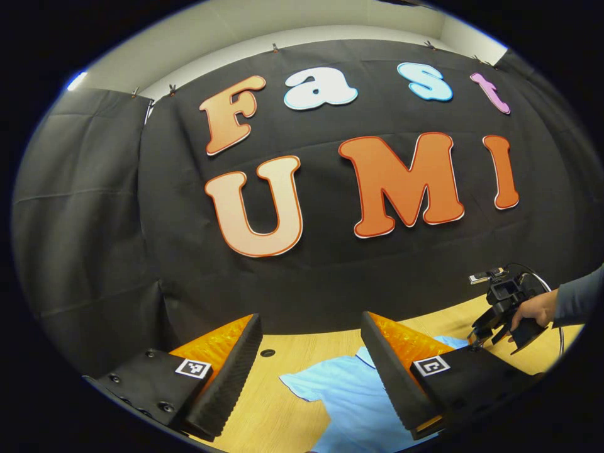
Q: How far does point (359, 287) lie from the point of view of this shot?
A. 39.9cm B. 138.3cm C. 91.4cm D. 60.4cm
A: D.
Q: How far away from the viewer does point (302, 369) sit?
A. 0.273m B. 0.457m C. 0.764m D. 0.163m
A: B.
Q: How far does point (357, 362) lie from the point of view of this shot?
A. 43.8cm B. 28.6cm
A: A.
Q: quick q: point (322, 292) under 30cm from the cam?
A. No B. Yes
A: A.
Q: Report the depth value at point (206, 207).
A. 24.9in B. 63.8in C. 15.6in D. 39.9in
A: A.
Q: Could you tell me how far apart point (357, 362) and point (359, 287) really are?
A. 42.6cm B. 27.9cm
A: B.
